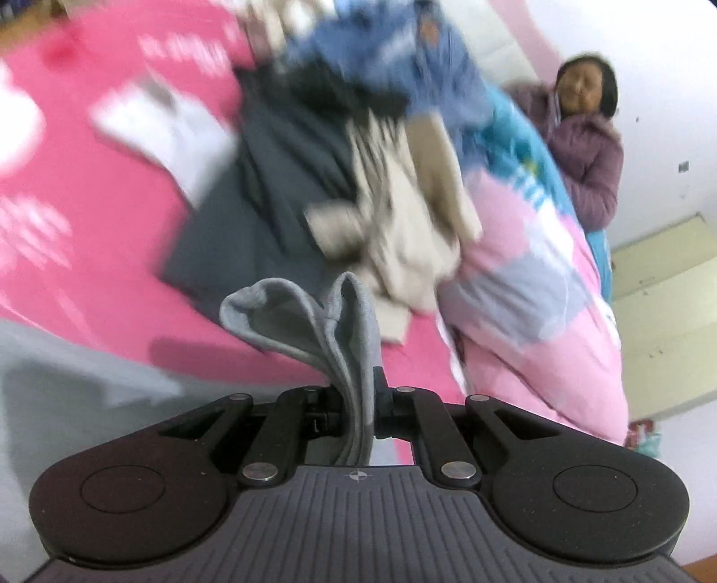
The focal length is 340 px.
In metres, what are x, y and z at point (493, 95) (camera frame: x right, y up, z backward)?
(0.287, 0.434, -0.594)

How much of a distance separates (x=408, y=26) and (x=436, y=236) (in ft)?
1.128

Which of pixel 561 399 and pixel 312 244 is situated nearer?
pixel 312 244

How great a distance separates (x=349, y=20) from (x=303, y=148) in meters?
0.279

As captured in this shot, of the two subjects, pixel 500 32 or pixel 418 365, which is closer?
pixel 418 365

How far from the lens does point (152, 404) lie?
0.201 m

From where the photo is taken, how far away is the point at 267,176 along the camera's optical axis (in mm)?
313

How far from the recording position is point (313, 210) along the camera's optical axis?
1.099 ft

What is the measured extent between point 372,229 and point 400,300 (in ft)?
0.398

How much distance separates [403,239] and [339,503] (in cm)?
32.2

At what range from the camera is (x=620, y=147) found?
2.249 ft

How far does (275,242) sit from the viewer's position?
32.7cm

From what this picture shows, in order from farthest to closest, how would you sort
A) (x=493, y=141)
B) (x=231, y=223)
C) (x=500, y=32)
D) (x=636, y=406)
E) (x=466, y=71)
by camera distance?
(x=636, y=406) > (x=500, y=32) > (x=493, y=141) > (x=466, y=71) > (x=231, y=223)

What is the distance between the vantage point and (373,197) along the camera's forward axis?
1.134 feet

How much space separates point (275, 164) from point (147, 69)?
0.222 metres

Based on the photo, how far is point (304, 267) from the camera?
0.345 m

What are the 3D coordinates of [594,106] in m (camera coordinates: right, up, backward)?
(0.675, 0.544, -0.678)

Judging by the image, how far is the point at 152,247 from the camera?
250mm

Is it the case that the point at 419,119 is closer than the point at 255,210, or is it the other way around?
the point at 255,210

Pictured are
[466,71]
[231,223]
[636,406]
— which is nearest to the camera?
[231,223]

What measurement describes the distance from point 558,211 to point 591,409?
15.27 inches

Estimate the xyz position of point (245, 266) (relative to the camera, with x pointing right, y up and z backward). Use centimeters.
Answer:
(-10.8, 2.8, -30.4)

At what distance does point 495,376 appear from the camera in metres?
0.538
